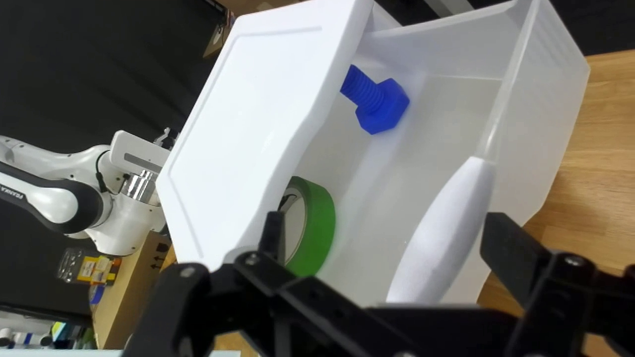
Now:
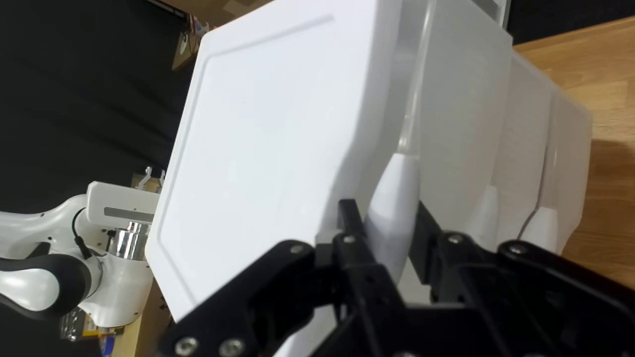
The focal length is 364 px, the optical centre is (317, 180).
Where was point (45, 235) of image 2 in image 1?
[69, 173]
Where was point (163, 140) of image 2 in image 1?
[182, 119]
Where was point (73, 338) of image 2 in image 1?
[68, 280]
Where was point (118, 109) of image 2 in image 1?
[147, 83]
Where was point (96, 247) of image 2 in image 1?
[111, 187]
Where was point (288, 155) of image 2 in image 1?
[268, 102]
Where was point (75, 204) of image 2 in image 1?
[99, 151]
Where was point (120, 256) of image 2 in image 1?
[130, 196]
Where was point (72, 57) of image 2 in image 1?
[115, 29]
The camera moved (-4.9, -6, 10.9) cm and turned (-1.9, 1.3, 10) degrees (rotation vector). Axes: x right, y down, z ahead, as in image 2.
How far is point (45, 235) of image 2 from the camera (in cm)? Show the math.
Same point in image 1: (69, 173)
Lens distortion: small
Without the rotation = (69, 173) rotated by (1.9, -1.3, -10) degrees = (59, 205)
Disparity in y = 205 − 235 = -30 px
Pixels from centre = 205 − 180 = 25 px
Depth = (focal length × move down − pixels from centre × move ahead) ÷ disparity = (364 × (-6) − 25 × 10.9) ÷ (-30) = (-2184 − 272.5) ÷ (-30) = -2456.5 ÷ (-30) = 81.9 cm
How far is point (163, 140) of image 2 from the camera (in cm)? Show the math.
Same point in image 1: (182, 119)
Lens distortion: small
Without the rotation = (182, 119) rotated by (1.9, -1.3, -10) degrees = (162, 131)
Disparity in y = 131 − 140 = -9 px, too small to triangulate
Estimated depth ≈ 196.4 cm
